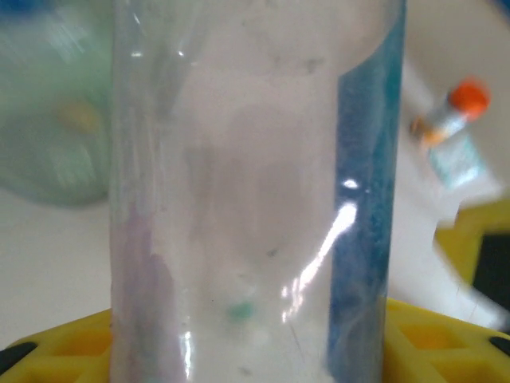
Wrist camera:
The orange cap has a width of 5.2 centimeters.
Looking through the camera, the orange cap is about 44.1 centimeters away.
